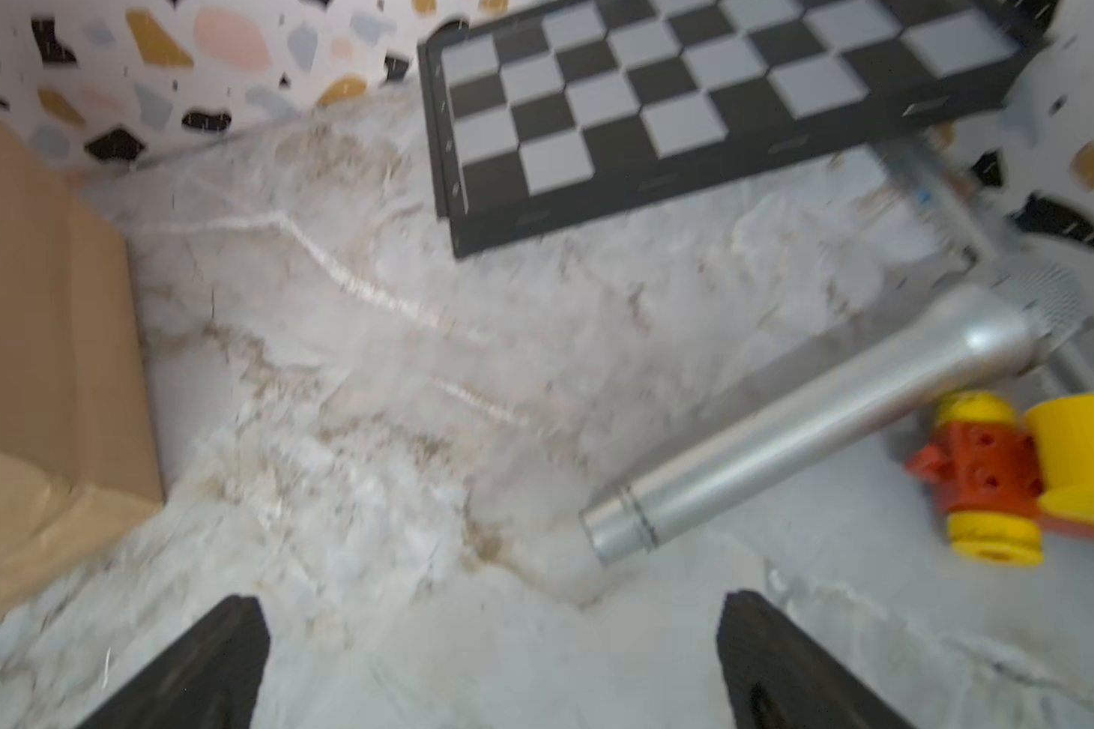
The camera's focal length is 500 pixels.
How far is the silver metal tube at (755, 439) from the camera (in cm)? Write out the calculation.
True size ≈ 20.1 cm
Opposite edges: (581, 523), (1022, 312)
Size in pixels = √((1022 − 581)² + (523 − 312)²) = 489 px
Depth = focal length × true size / size in pixels = 500 × 20.1 / 489 = 20.6 cm
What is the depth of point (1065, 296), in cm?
20.7
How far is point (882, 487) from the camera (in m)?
0.230
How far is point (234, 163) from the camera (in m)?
0.455
